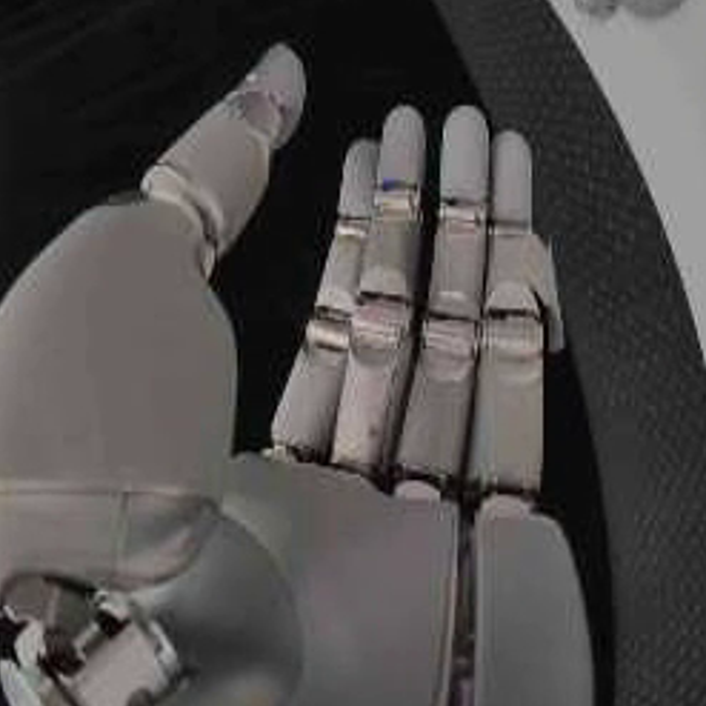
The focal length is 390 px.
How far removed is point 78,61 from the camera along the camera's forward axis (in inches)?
26.53

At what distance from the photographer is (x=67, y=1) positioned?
697 mm

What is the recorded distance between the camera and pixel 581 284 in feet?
1.019

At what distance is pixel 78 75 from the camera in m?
0.670

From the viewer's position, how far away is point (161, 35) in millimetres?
680

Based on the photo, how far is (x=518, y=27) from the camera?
0.825ft

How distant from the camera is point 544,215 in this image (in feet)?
1.086

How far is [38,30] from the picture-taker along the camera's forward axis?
68.9 cm

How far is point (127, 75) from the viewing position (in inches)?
26.35
